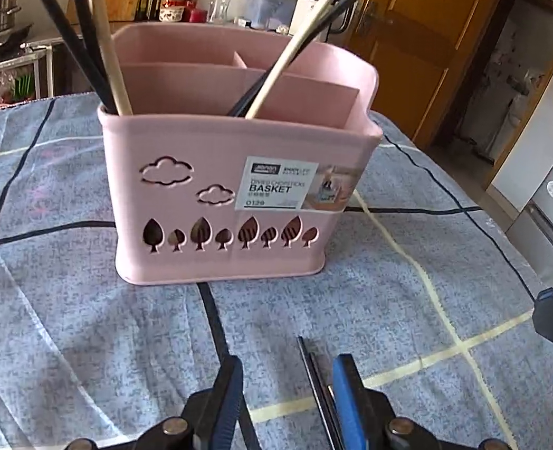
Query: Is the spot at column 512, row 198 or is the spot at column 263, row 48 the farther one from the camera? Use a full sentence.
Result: Comparing the spot at column 512, row 198 with the spot at column 263, row 48, the object at greater depth is the spot at column 512, row 198.
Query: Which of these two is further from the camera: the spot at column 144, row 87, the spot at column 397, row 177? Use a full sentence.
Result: In this photo, of the spot at column 144, row 87 and the spot at column 397, row 177, the more distant one is the spot at column 397, row 177.
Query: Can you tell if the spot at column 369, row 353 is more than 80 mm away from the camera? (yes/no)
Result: Yes
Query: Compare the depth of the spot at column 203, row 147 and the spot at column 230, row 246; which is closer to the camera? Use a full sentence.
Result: Between the spot at column 203, row 147 and the spot at column 230, row 246, the one more in the foreground is the spot at column 203, row 147.
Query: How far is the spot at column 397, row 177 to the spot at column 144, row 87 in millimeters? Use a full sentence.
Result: Measured point to point, the spot at column 397, row 177 and the spot at column 144, row 87 are 309 mm apart.
